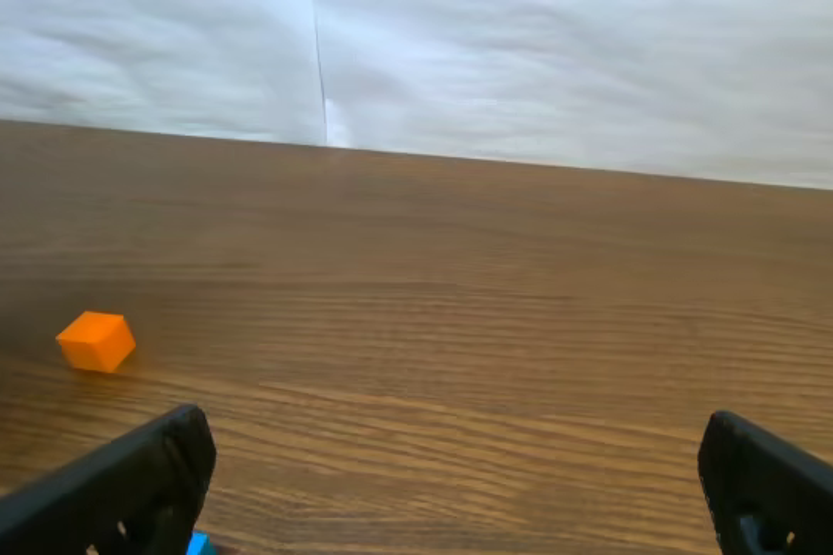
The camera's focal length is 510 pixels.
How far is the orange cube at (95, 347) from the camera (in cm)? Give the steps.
True span ≈ 3.5 cm
Edge pixels: (93, 369), (99, 313)
Span in the image = sqrt((99 - 93)^2 + (369 - 313)^2) = 56 px
Distance = focal length * true span / span in the image = 510 * 3.5 / 56 = 31.9 cm
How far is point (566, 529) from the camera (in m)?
0.243
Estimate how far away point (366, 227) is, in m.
0.476
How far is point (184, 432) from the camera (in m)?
0.089
